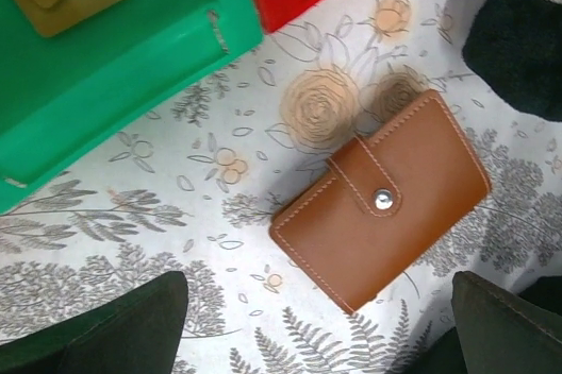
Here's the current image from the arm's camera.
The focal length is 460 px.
Tell me if the gripper is on the right or left side of the green plastic tray at x=1, y=99 as shown in the photo.
A) right
B) left
Answer:
A
If the gripper were moved 3 cm forward, would its fingertips pass beyond the green plastic tray at x=1, y=99?
A) No
B) Yes
Answer:
A
